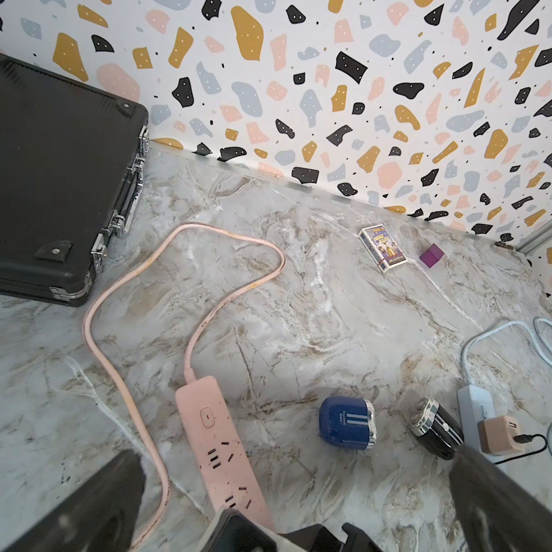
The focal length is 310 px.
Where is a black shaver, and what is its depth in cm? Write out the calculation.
Location: (434, 431)
Edges: (421, 444), (450, 414)
Apparent size = √((450 - 421)² + (444 - 414)²) = 42 px
True size ≈ 5.5 cm
Distance = focal length × true size / apparent size = 310 × 5.5 / 42 = 40.6 cm
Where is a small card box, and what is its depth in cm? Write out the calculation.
Location: (383, 248)
Edges: (370, 227), (395, 267)
Apparent size = √((395 - 370)² + (267 - 227)²) = 47 px
True size ≈ 8.7 cm
Distance = focal length × true size / apparent size = 310 × 8.7 / 47 = 57.4 cm
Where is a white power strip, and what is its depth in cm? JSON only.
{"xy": [470, 400], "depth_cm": 46.3}
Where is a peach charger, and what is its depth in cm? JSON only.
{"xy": [497, 435], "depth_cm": 40.9}
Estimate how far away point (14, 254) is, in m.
0.286
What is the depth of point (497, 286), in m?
0.699
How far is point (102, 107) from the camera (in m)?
0.419
